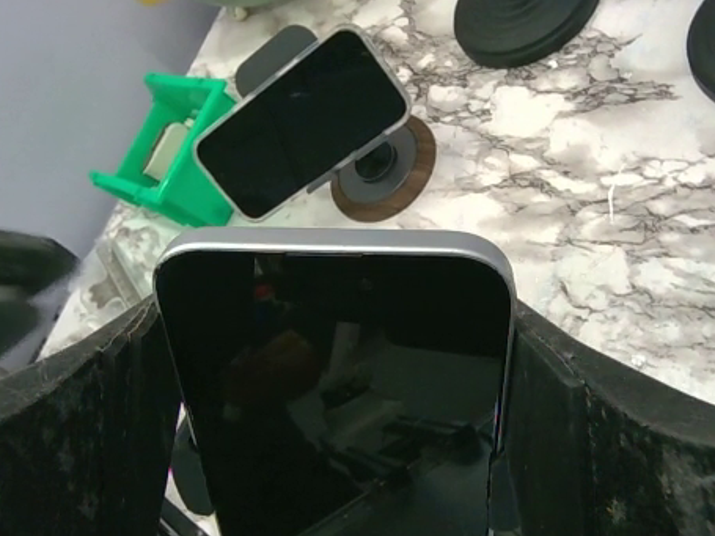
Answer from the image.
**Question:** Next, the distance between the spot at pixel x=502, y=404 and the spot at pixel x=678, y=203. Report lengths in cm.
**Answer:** 26.9 cm

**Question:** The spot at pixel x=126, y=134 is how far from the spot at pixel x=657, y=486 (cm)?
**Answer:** 77.1 cm

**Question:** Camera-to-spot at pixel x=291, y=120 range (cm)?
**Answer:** 41.0 cm

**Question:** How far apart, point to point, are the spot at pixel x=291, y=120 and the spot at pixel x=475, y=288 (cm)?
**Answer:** 32.1 cm

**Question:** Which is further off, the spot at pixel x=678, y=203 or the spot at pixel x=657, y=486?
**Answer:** the spot at pixel x=678, y=203

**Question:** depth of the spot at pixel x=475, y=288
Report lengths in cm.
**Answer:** 11.2 cm

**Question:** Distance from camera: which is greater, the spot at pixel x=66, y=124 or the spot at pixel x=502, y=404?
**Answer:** the spot at pixel x=66, y=124

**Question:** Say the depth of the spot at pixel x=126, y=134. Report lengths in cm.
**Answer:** 74.5 cm

